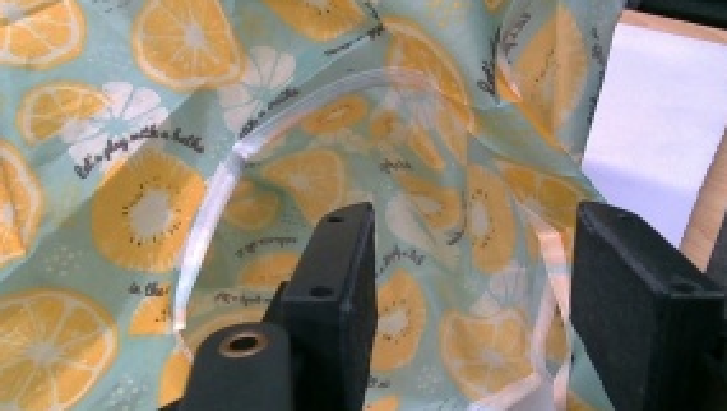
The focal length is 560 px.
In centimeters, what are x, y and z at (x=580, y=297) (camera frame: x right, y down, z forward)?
(3.9, 1.7, 9.6)

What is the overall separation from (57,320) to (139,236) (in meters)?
0.042

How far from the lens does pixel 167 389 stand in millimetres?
218

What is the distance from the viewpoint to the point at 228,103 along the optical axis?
242 millimetres

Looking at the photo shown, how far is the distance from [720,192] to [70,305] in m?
0.353

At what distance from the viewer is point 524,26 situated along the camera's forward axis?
0.194m

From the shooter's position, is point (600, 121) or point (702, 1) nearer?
point (600, 121)

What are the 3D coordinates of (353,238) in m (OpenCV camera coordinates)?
(-0.001, 0.005, 0.092)

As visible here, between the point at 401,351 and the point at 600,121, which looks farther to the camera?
the point at 600,121

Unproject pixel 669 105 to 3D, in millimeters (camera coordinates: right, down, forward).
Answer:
(209, -68, 356)

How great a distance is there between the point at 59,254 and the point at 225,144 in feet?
0.246

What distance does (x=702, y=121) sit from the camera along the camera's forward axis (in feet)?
1.122

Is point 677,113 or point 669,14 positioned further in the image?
point 669,14

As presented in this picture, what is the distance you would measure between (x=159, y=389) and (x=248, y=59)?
0.443 feet

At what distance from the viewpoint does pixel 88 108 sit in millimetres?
238

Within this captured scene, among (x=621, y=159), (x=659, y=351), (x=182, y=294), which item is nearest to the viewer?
(x=659, y=351)

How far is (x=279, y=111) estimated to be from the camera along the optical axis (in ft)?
0.747

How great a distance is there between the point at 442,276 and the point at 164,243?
116 millimetres

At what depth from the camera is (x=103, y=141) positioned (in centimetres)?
23.5

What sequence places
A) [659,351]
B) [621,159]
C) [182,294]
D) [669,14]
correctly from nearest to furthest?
[659,351]
[182,294]
[621,159]
[669,14]

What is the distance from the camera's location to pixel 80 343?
0.227 metres

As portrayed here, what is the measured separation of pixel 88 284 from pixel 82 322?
1.5cm

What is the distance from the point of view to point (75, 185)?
0.229 meters
